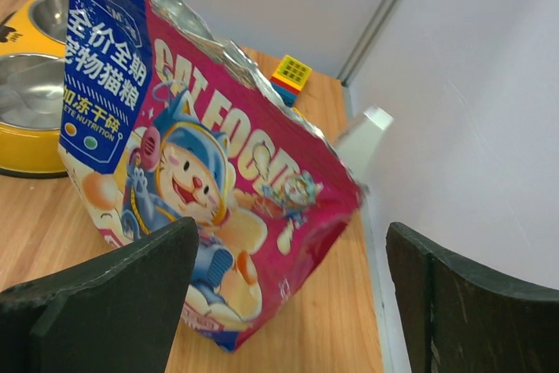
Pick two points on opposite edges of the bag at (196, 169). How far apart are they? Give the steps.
Actual size ≈ 27.3 cm
Edges: (67, 35), (304, 280)
Size in the image = √((304 - 67)² + (280 - 35)²) = 341 px
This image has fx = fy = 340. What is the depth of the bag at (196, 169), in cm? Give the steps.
Depth = focal length × actual size / size in the image = 340 × 27.3 / 341 = 27.2 cm
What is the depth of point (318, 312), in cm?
45.8
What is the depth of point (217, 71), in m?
0.223
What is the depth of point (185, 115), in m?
0.249
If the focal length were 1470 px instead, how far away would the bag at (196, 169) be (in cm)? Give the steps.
Depth = focal length × actual size / size in the image = 1470 × 27.3 / 341 = 117.7 cm
